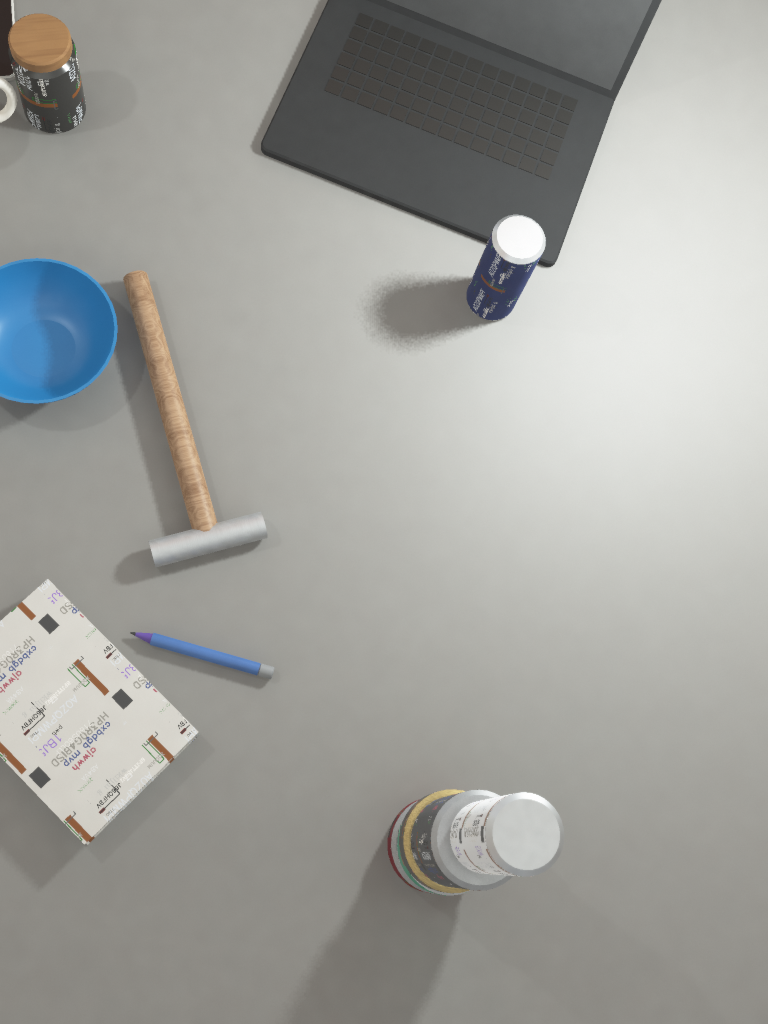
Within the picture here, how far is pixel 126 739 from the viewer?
106.8cm

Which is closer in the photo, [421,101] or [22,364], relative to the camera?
[22,364]

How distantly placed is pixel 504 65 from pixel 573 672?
683 mm

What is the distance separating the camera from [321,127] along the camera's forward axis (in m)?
1.285

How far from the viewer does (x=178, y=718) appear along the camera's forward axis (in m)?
1.079

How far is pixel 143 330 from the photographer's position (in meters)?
1.182

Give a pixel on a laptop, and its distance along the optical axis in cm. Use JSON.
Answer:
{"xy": [460, 105], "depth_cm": 131.5}

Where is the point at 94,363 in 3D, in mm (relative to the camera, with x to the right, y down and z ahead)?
(-285, -146, 1171)

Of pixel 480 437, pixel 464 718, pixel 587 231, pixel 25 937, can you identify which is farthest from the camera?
pixel 587 231

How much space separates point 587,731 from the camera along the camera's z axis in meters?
1.152

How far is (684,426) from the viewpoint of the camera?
1256 mm

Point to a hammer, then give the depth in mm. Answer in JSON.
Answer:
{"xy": [182, 445], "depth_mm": 1152}

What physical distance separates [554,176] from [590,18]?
16.9 centimetres

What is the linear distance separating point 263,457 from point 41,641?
0.278 metres

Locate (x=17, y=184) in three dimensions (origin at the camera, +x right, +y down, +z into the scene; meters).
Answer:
(-0.380, -0.340, 1.234)

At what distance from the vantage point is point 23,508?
1141 millimetres

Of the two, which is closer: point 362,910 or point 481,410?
point 362,910

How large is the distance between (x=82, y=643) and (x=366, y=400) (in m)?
0.372

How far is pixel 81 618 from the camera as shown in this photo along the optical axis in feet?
3.583
